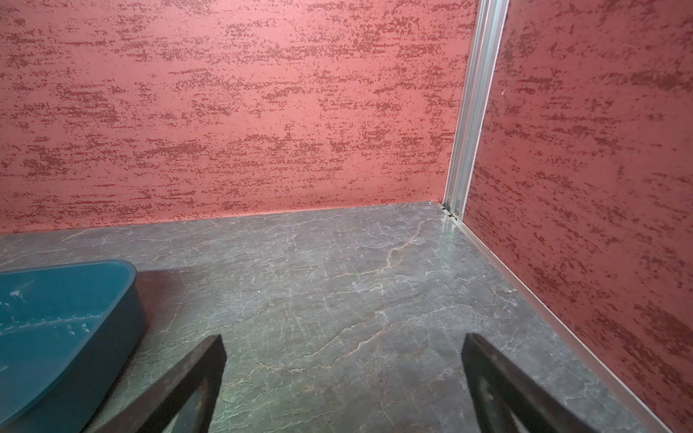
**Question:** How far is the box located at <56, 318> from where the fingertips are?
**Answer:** 15.0 inches

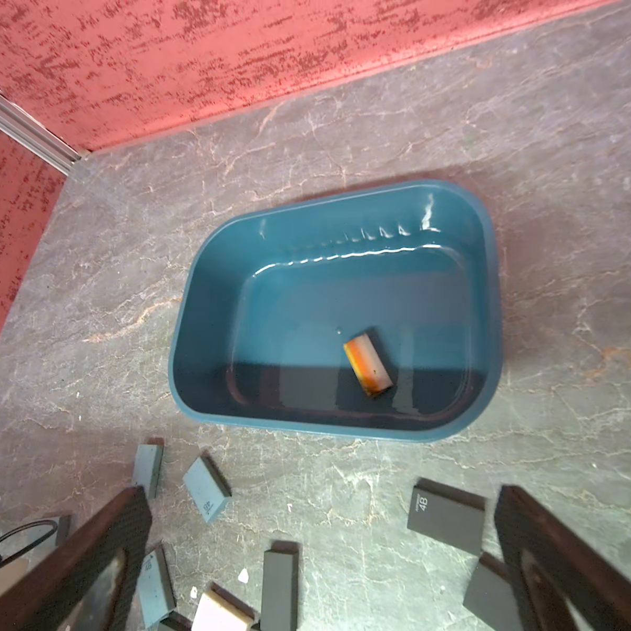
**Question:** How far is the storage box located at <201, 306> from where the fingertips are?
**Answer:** 9.9 inches

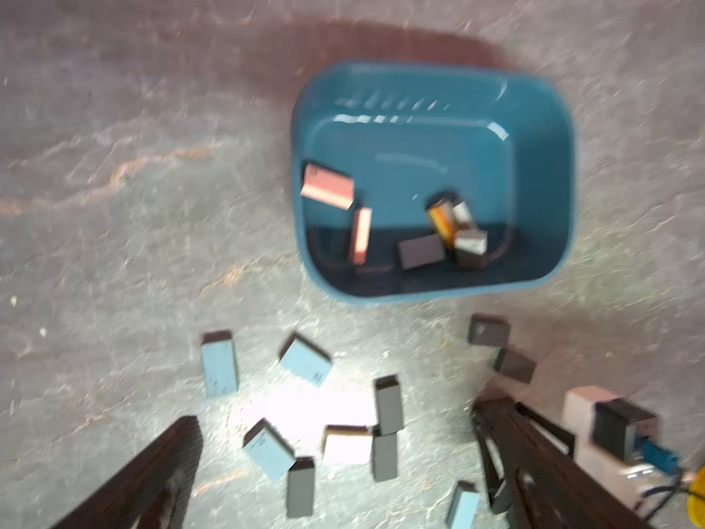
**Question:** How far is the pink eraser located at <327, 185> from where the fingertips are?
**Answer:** 7.8 inches

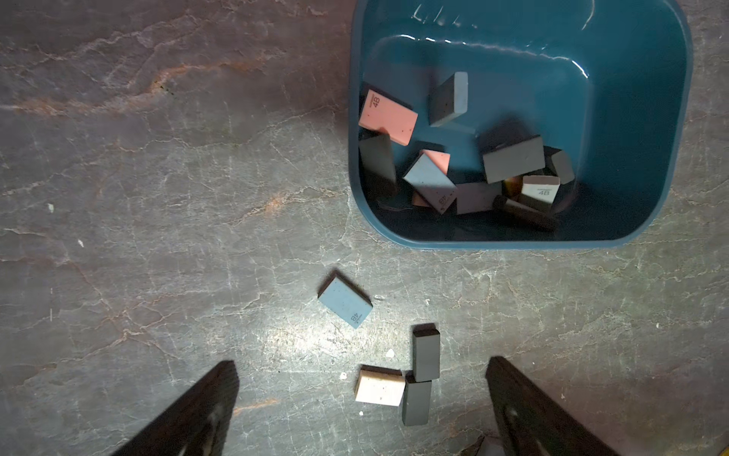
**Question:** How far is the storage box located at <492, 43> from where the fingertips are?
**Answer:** 9.9 inches

